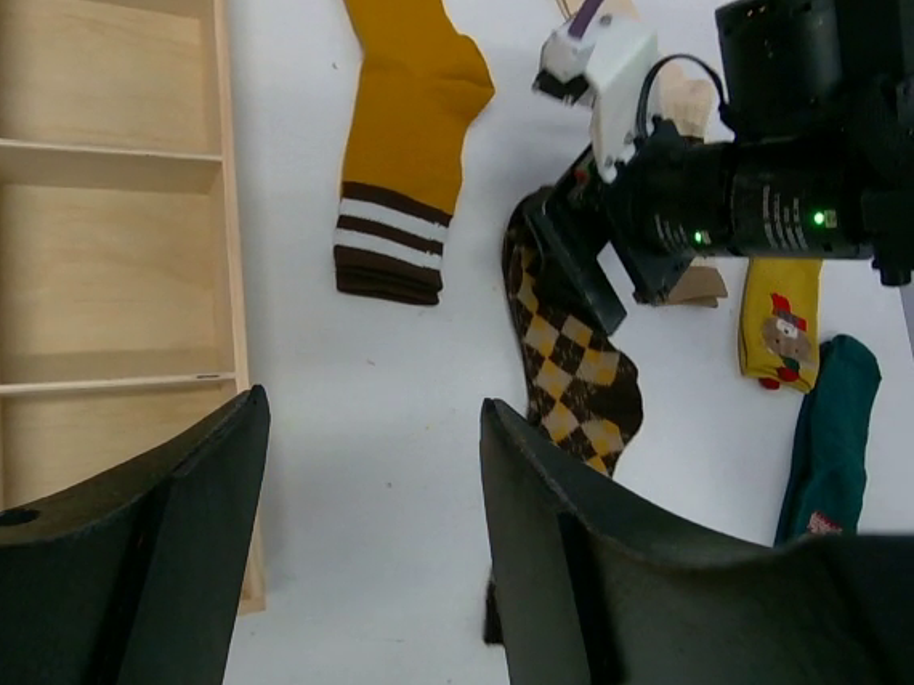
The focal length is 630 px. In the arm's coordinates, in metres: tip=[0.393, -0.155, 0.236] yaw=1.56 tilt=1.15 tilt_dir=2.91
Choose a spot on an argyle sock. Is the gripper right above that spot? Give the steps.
Argyle sock: pixel (584, 387)
Going straight down, the gripper lands at: (216, 441)
Offset right in the picture ~ 0.244 m
Offset up in the picture ~ 0.045 m
Picture right, in the arm's axes = (cos(yaw), sin(yaw)) = (cos(1.56), sin(1.56)) = (0.011, 1.000)
Picture up, in the arm's axes = (-sin(yaw), cos(yaw)) = (-1.000, 0.011)
Move = offset right * picture right + offset up * picture up = 0.244 * (0.011, 1.000) + 0.045 * (-1.000, 0.011) = (-0.042, 0.244) m
Goal = tip + move = (0.393, -0.155) + (-0.042, 0.244) = (0.351, 0.089) m
Length of the move = sqrt((-0.042)**2 + 0.244**2) = 0.248 m
Lined up (within 0.02 m)? 0.248 >= 0.02, so no
